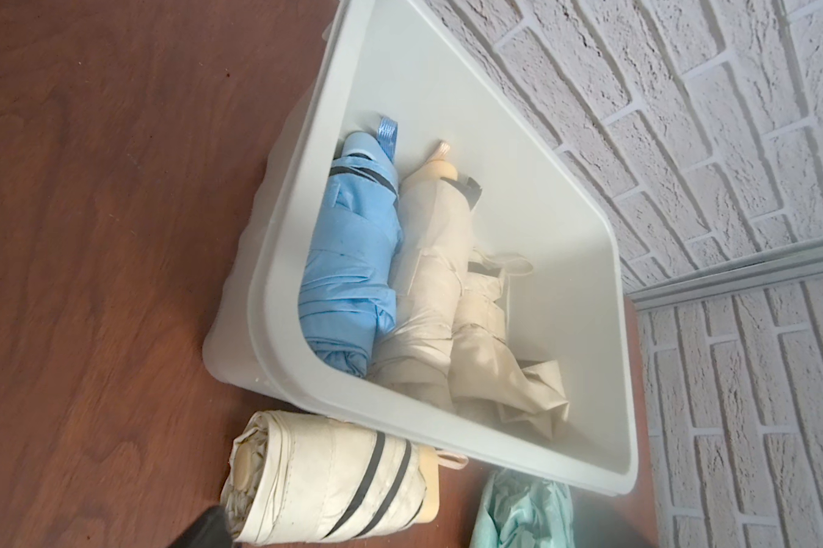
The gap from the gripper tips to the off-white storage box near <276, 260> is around eight centimetres.
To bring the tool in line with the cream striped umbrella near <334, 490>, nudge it left.
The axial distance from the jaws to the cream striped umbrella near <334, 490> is ten centimetres.
